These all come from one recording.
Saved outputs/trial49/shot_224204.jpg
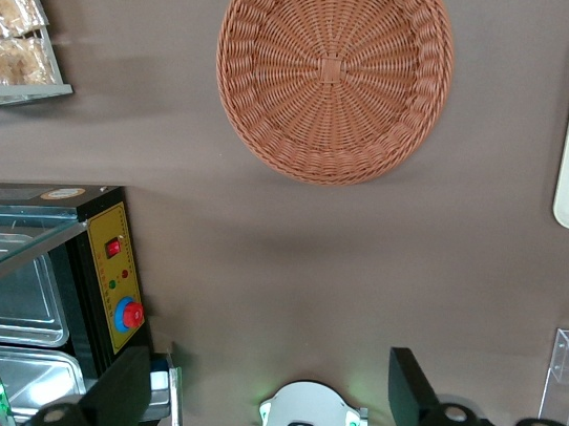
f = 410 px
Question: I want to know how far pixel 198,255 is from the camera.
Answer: Around 0.689 m.

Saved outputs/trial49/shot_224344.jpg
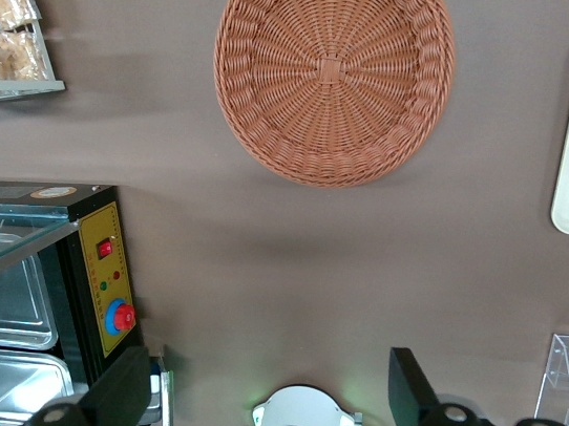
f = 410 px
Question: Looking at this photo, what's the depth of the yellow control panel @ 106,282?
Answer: I'd estimate 0.630 m.

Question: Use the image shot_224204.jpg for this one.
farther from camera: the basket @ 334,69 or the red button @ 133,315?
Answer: The red button is deeper.

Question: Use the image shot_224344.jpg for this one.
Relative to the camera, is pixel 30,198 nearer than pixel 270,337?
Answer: yes

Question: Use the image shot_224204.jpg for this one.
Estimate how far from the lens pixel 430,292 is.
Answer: Looks like 0.628 m.

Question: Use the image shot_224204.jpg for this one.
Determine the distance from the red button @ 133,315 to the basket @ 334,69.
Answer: They're about 0.507 m apart.

